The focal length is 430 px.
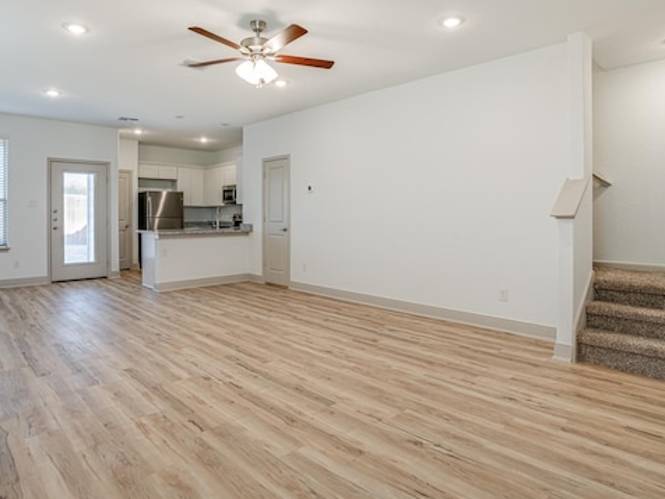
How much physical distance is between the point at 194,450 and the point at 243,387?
818 millimetres

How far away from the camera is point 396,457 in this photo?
6.93ft

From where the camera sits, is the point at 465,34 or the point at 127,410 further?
the point at 465,34

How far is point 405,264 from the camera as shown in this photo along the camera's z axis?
210 inches

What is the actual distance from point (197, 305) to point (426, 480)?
430 centimetres

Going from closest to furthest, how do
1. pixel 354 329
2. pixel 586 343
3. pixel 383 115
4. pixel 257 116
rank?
pixel 586 343 < pixel 354 329 < pixel 383 115 < pixel 257 116

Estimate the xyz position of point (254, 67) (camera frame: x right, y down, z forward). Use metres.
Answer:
(-0.67, -1.55, 3.71)

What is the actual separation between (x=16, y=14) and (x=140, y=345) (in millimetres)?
2888

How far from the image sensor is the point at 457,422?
8.16 ft

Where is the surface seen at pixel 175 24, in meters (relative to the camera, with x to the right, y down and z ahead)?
(-1.32, -1.89, 3.62)

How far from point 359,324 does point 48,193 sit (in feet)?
19.4

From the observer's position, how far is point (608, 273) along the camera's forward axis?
4.36m

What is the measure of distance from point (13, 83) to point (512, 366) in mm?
6246

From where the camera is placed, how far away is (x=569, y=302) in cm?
368

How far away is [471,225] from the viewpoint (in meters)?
4.76

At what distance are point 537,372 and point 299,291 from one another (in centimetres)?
405

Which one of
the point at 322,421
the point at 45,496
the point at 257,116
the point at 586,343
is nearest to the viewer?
the point at 45,496

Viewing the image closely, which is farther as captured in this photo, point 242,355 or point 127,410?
point 242,355

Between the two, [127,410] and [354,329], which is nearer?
[127,410]

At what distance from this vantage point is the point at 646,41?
4043 millimetres

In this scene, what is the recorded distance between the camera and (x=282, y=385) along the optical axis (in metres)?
3.00

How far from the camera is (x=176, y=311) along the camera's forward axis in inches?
207

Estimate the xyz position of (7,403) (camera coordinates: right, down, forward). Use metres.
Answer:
(-2.03, 0.96, 2.63)
